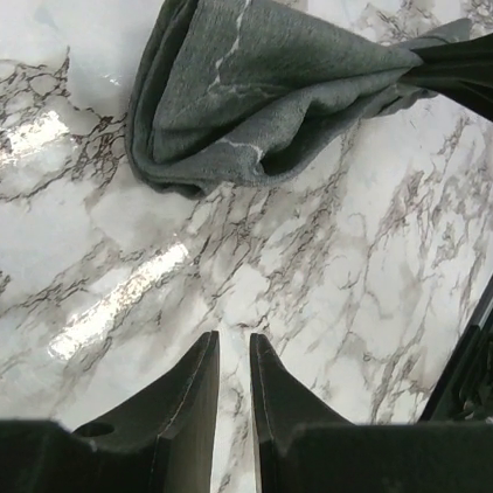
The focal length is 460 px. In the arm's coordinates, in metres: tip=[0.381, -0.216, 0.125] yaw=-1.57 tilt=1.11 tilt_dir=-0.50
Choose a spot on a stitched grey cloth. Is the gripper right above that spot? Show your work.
Stitched grey cloth: pixel (248, 84)
Where the gripper would land: (92, 328)
Gap right in the image: about 0.051 m
Gap up in the image: about 0.119 m
Image right, in the arm's axes = (cos(yaw), sin(yaw)) = (cos(-1.57), sin(-1.57)) = (0.001, -1.000)
Image up, in the arm's axes = (-sin(yaw), cos(yaw)) = (1.000, 0.001)
Move = gap right * image right + gap up * image up = 0.051 * (0.001, -1.000) + 0.119 * (1.000, 0.001) = (0.119, -0.051) m
Target = tip + move = (0.381, -0.216) + (0.119, -0.051) = (0.500, -0.267) m
Length of the move = sqrt(0.119^2 + (-0.051)^2) = 0.129 m
Lined up (within 0.02 m)? 0.129 >= 0.02, so no
